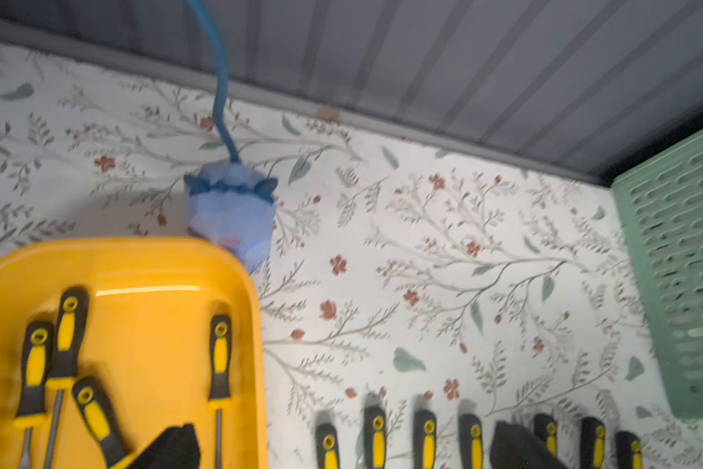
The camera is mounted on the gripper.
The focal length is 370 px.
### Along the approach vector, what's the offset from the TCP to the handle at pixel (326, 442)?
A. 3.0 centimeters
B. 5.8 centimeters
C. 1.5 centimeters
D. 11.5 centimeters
D

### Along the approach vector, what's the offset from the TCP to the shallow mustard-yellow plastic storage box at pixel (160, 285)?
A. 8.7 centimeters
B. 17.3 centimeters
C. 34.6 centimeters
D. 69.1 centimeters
B

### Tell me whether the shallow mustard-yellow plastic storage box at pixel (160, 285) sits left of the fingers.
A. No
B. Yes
B

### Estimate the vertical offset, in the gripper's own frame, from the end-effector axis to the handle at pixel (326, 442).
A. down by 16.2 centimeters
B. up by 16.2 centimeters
A

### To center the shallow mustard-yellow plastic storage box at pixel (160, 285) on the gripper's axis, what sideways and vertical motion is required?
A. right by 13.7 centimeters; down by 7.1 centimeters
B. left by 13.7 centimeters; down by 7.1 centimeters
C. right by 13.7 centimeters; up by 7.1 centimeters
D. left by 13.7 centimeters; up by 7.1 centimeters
B

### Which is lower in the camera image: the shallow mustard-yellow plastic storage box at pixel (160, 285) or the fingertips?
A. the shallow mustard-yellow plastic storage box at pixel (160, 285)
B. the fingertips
B

